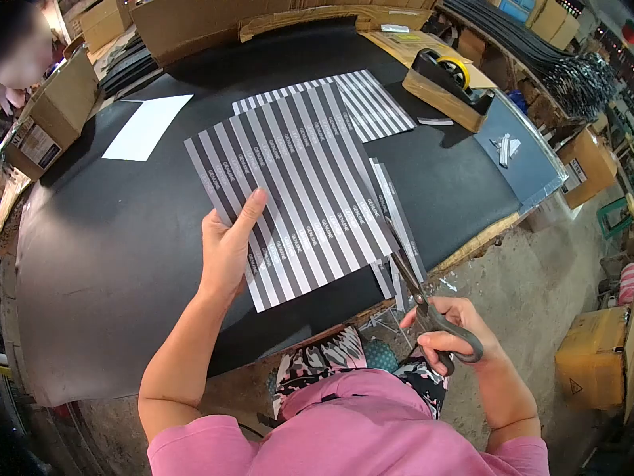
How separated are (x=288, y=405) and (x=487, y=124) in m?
0.763

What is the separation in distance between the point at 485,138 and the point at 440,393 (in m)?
0.616

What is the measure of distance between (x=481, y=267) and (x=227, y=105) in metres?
1.331

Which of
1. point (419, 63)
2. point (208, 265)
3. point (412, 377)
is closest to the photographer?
point (208, 265)

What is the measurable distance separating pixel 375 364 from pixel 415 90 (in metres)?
0.655

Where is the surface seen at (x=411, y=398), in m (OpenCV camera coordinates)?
(0.170, 0.301, 0.356)

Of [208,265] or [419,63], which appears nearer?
[208,265]

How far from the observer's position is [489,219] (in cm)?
34.7

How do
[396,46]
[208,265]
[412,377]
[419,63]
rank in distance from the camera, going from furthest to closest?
[396,46] → [412,377] → [419,63] → [208,265]

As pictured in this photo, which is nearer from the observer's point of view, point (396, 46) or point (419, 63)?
point (419, 63)

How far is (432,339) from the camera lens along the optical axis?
0.689 ft

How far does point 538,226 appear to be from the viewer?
3.561 feet

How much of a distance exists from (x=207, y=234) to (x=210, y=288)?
0.189ft

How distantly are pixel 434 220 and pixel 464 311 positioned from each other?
0.166 m

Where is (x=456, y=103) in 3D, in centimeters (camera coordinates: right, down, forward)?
(28.9, -28.5, 39.3)

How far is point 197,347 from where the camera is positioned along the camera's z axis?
23.5 cm

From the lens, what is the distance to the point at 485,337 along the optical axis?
0.654ft

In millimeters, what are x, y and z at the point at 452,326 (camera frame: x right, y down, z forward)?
(134, 90, 205)

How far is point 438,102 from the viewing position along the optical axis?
0.417 m

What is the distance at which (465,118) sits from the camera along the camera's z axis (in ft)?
1.320

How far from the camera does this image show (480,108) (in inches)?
14.32

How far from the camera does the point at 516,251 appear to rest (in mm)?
1113
